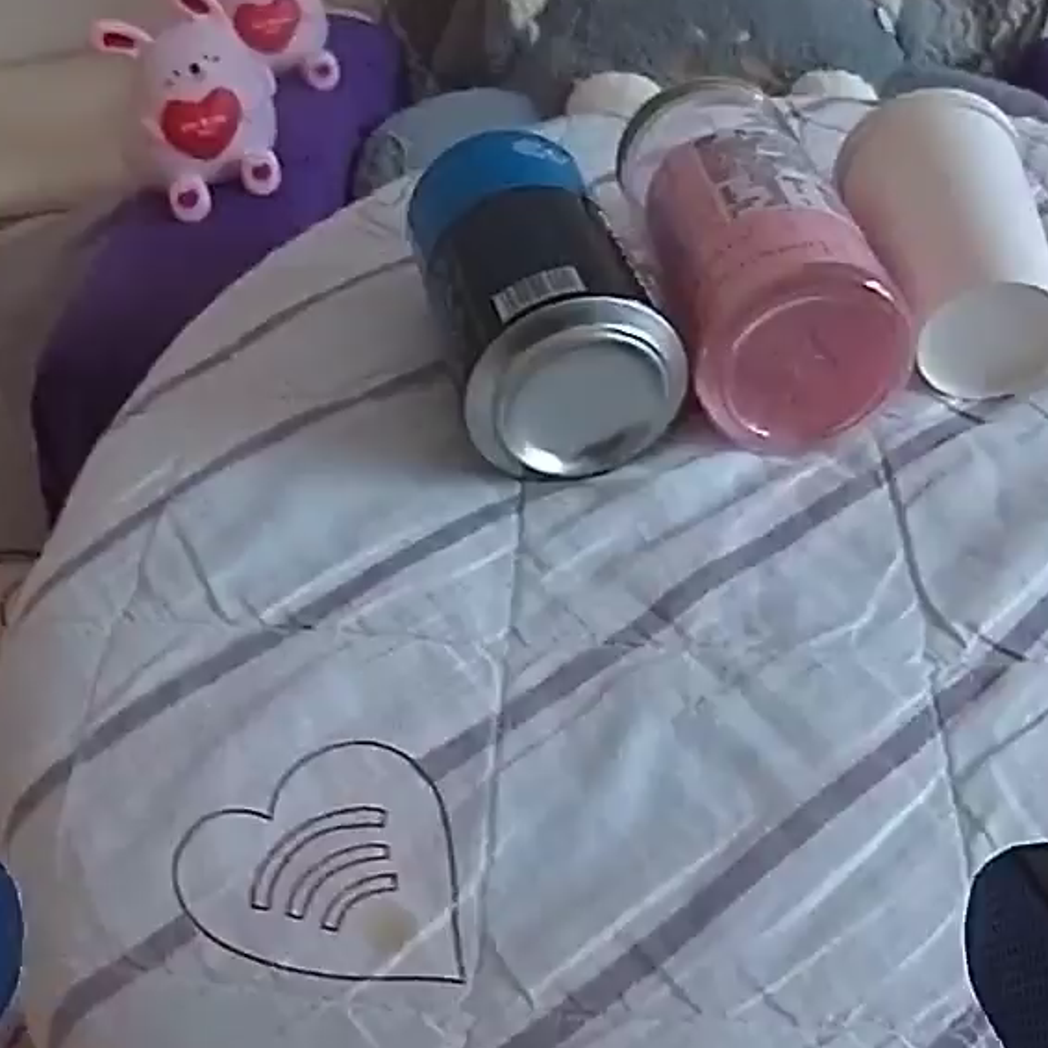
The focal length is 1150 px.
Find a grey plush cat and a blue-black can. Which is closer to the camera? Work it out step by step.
Grey plush cat: pixel (698, 4), depth ~ 90.0 cm
Blue-black can: pixel (541, 300), depth ~ 30.2 cm
Compare the depths: 30.2 < 90.0
Answer: blue-black can
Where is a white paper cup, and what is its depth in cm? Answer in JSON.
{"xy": [967, 254], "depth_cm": 32.6}
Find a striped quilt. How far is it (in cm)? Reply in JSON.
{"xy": [698, 791], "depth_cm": 25.6}
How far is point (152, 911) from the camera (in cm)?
24.4
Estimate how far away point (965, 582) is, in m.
0.294
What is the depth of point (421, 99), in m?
1.053
